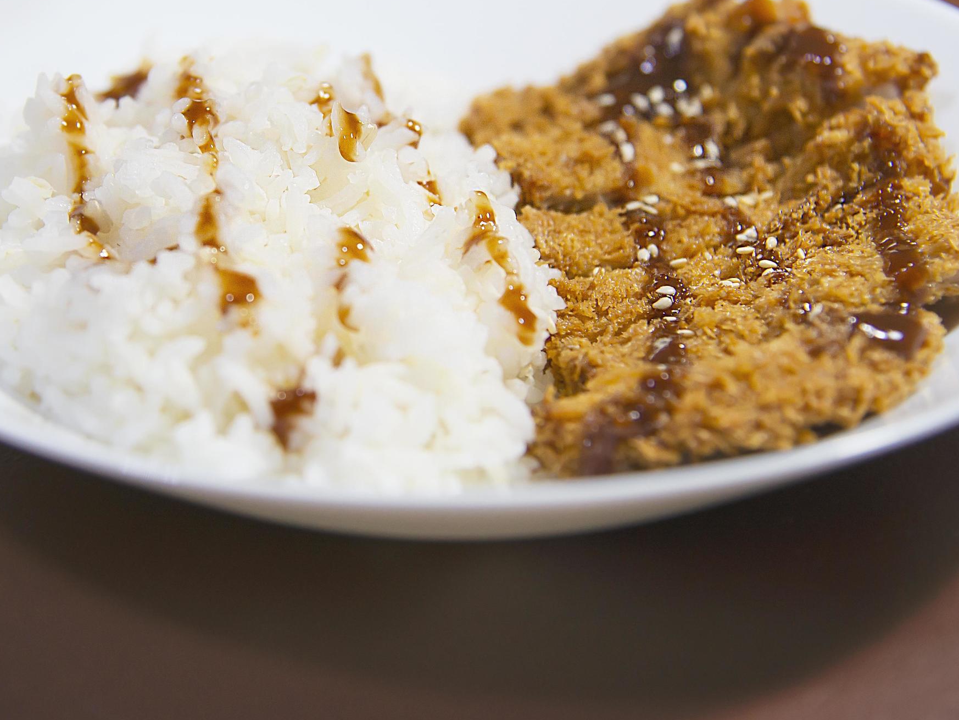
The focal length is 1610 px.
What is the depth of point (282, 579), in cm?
25.3
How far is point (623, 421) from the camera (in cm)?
24.7
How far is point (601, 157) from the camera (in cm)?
31.7
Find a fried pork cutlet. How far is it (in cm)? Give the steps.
Location: (735, 235)
Edge pixels: (536, 409), (934, 70)
Apparent size = √((934 − 536)² + (409 − 70)²) = 523 px
Physical size ≈ 9.5 cm
Depth = focal length × physical size / apparent size = 1610 × 9.5 / 523 = 29.2 cm
